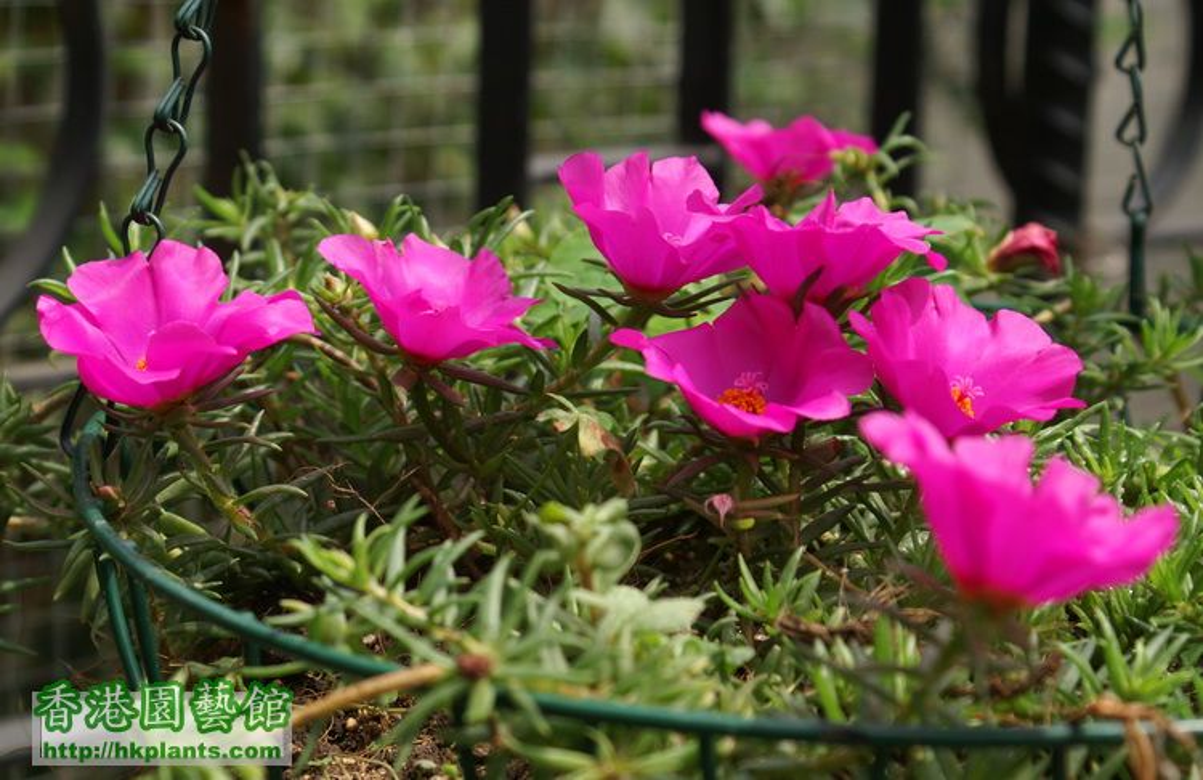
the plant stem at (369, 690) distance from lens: 45.4 cm.
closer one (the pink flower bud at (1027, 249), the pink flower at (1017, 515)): The pink flower.
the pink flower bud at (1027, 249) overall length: 1.9 cm.
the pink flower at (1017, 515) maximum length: 5.3 cm.
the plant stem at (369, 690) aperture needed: 0.3 cm.
